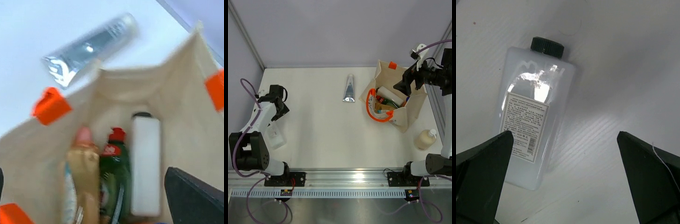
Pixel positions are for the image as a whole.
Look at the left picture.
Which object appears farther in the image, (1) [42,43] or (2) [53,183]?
(1) [42,43]

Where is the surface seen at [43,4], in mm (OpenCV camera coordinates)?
(-147, -229, 629)

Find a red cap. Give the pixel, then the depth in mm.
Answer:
(118, 135), 484 mm

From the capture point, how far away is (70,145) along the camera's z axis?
0.440 m

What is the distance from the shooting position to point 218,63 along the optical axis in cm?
66.9

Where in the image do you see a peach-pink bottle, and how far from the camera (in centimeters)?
(82, 204), 40.7 centimeters

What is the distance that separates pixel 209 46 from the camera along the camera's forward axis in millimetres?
683

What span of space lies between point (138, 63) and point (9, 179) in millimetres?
375

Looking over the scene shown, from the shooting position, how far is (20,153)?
1.159 feet

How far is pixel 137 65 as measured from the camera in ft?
2.051

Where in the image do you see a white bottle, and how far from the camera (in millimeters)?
(146,167), 452 millimeters

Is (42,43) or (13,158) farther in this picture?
(42,43)

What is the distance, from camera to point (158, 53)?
2.086 feet

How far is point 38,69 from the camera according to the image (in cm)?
57.4

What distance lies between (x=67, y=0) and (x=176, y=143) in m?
0.398

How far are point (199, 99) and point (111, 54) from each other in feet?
0.875

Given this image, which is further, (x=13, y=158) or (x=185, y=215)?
(x=13, y=158)

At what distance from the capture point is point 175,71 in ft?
1.257

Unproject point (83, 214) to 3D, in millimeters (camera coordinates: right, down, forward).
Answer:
(-42, 147, 403)

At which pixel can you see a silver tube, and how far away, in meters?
(91, 47), 0.583 meters

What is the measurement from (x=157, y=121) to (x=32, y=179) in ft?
0.721
